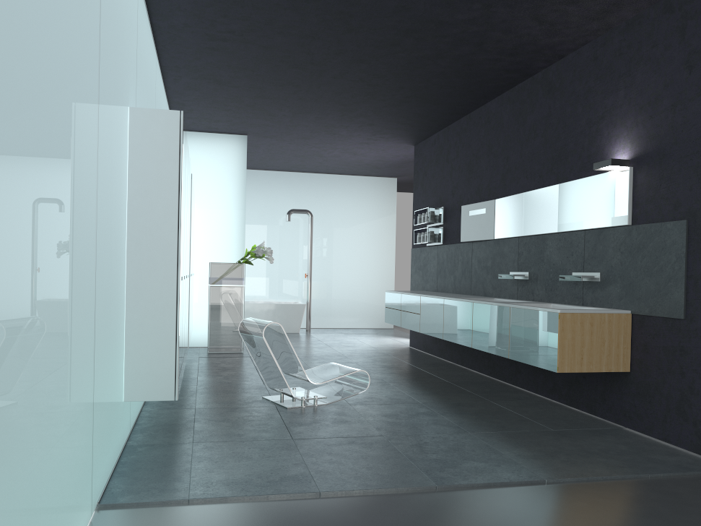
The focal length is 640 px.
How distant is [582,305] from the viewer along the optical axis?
655 cm

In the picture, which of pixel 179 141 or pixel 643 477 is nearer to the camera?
pixel 643 477

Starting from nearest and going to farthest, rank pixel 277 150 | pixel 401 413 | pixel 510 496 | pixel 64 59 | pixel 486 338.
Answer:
pixel 64 59 → pixel 510 496 → pixel 401 413 → pixel 486 338 → pixel 277 150

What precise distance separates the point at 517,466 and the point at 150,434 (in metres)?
2.93

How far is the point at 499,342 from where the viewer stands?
6763mm

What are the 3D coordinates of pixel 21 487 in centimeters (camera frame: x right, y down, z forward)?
(-110, 75, 211)

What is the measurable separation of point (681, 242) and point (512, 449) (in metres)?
2.17

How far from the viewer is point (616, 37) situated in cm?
620

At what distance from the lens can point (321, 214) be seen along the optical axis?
615 inches

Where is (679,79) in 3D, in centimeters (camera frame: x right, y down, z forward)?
(273, -151, 535)

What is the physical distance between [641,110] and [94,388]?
5072 millimetres

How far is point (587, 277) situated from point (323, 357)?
506 cm

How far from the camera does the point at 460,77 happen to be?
25.9ft

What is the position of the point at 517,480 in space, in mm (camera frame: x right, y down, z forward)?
(1123, 1460, 4251)

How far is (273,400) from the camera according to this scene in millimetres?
6654

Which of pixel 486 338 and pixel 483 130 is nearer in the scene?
pixel 486 338

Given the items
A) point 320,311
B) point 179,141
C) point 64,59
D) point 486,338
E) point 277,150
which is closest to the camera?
point 64,59

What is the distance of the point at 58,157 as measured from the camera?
2587 millimetres

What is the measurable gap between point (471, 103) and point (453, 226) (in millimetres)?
1953

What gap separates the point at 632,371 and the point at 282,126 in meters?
7.01

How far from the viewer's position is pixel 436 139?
11.0 metres

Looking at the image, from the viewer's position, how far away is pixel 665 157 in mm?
5468

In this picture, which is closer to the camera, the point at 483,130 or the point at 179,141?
the point at 179,141
